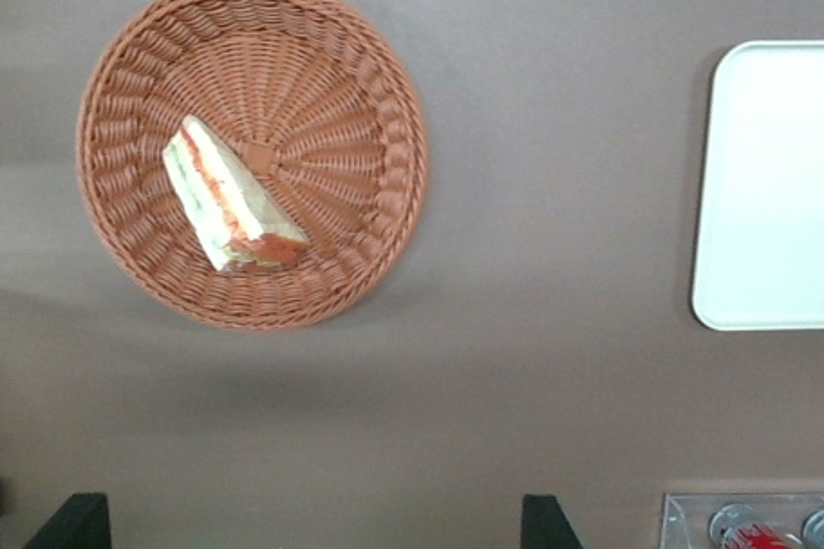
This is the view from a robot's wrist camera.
With a close-up lens at one fixed working distance, which of the basket at 353,76 or the sandwich would take less scanning to image completely?
Answer: the sandwich
Would a negative result for the width of the basket at 353,76 minus the width of the sandwich indicate a calculation mistake?
Answer: yes
If a curtain were drawn across the photo starting from the right edge, would the sandwich be hidden before the centre is?
Answer: no
Which way should the sandwich slide to get closer to the centre of the photo, left or right?
Answer: right
